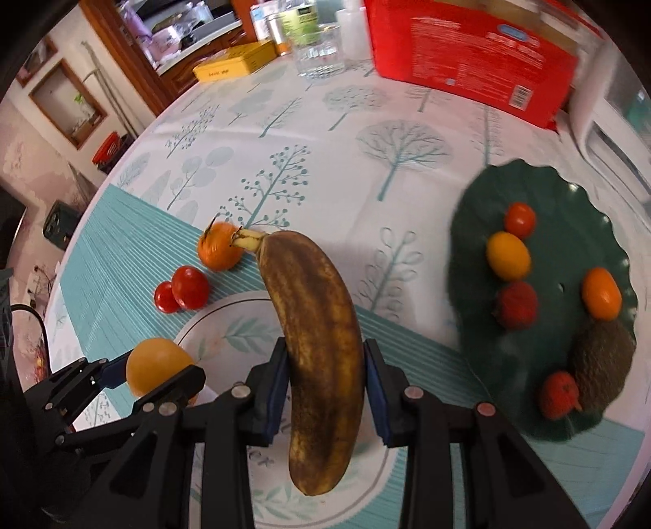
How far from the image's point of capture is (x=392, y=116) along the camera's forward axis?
9.27 inches

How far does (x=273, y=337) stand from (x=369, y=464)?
116 millimetres

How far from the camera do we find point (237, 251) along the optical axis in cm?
17.7

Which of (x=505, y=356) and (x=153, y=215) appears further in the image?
(x=153, y=215)

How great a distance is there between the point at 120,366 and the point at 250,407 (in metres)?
0.132

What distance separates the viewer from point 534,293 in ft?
0.392

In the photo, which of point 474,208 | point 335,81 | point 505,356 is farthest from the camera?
point 335,81

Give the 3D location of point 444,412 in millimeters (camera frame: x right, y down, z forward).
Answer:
(38, 43, 65)

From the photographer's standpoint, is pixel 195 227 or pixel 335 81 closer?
pixel 195 227

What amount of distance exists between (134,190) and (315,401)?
39.6cm

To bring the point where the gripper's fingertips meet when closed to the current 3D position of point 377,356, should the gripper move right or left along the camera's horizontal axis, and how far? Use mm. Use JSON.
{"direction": "right", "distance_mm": 21}

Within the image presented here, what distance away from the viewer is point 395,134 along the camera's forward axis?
0.734 ft

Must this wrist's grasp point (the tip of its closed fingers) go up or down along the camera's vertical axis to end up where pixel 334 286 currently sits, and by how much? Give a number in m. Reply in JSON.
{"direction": "up", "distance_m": 0.034}

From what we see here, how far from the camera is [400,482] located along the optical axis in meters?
0.125

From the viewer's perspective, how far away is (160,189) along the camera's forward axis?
0.264 metres

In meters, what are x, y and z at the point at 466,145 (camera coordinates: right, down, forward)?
(0.150, -0.144, 0.207)

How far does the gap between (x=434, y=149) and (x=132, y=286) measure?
1.171 feet

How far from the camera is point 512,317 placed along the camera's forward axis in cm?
12.2

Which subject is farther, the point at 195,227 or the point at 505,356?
the point at 195,227

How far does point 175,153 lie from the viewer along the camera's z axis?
288 mm

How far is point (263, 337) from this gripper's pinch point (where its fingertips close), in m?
0.068

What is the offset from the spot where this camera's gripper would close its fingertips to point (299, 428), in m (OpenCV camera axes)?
(-0.013, 0.030, -0.032)

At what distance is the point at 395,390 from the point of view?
80 millimetres

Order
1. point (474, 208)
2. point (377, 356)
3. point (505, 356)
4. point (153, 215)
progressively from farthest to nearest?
1. point (153, 215)
2. point (474, 208)
3. point (505, 356)
4. point (377, 356)

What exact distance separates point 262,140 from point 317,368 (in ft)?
0.867

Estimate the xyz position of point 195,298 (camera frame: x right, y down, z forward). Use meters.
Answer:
(-0.103, 0.014, 0.176)

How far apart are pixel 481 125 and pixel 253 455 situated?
0.408 m
